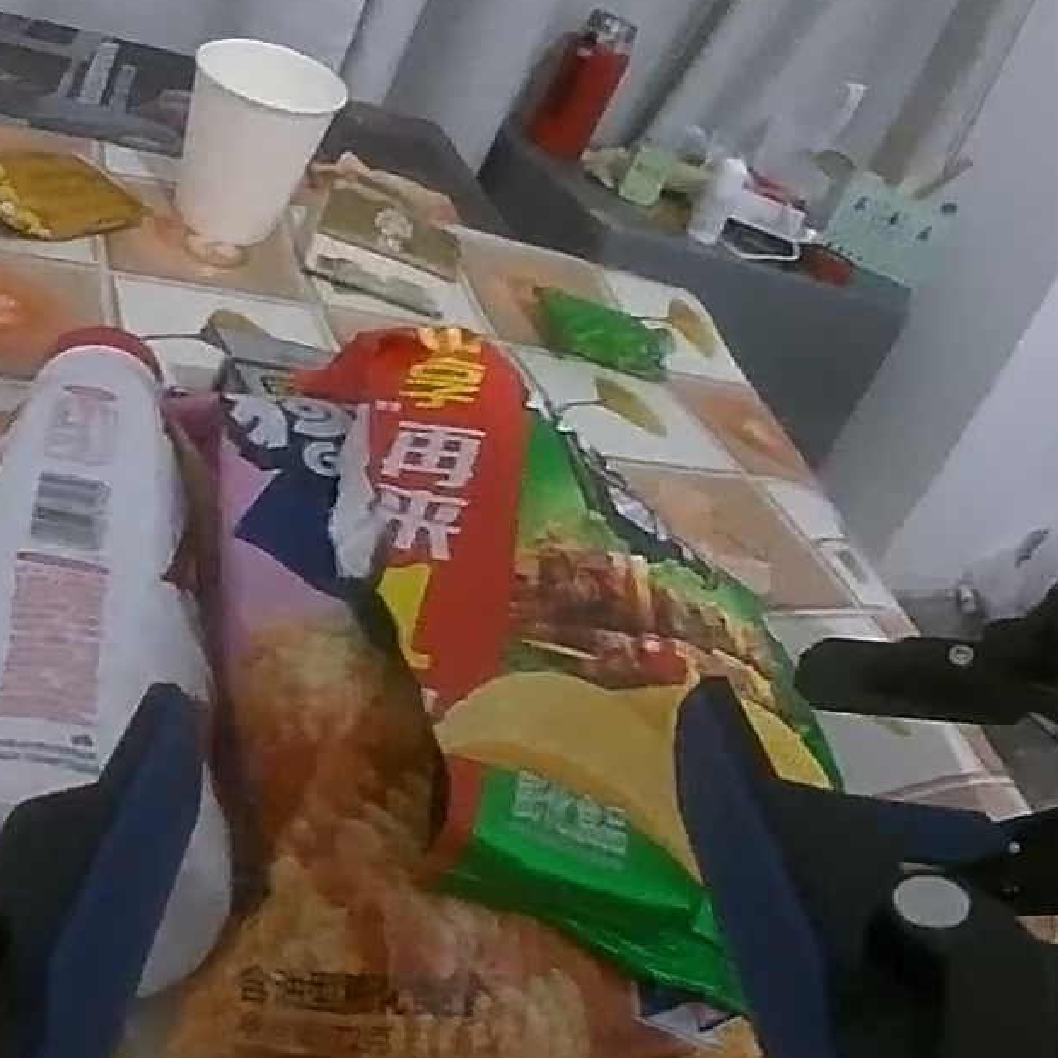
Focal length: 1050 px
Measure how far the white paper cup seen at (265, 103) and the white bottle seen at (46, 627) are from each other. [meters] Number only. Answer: 0.329
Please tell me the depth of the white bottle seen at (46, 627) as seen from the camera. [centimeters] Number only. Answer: 17.3
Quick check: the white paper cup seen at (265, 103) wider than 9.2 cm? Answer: nope
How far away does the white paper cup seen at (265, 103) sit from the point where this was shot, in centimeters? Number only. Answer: 44.5
